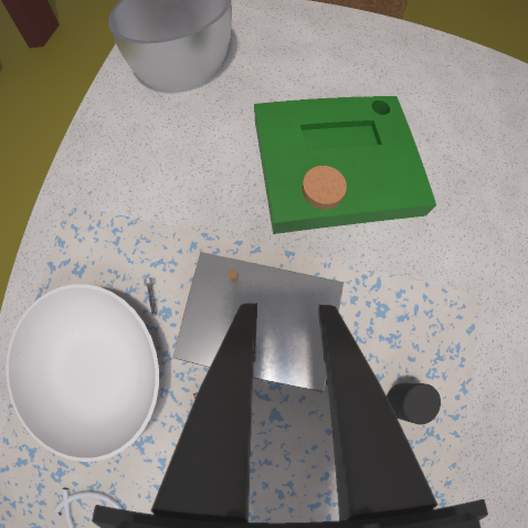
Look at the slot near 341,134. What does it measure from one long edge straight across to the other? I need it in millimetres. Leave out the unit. 30
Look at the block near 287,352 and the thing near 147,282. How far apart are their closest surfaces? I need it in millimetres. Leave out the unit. 40
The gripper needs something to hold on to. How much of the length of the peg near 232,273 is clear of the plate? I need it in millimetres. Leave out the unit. 12
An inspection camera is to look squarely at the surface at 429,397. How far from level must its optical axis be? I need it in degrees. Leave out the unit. 90
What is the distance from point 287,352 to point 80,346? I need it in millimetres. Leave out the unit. 193
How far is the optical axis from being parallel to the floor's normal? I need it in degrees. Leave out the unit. 17
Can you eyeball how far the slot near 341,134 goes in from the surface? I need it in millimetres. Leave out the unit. 10
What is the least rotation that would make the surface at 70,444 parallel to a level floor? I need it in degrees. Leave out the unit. 59
